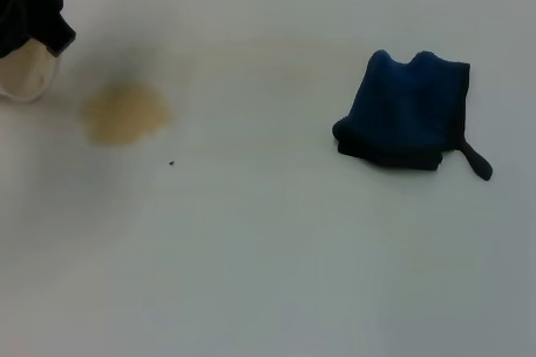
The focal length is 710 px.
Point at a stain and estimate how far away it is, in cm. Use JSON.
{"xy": [126, 112], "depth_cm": 62.6}
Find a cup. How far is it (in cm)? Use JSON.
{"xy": [21, 76], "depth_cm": 61.9}
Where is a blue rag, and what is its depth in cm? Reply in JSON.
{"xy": [405, 120], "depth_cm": 60.2}
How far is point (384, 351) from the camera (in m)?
0.505
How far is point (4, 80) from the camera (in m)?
0.608
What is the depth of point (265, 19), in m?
0.687
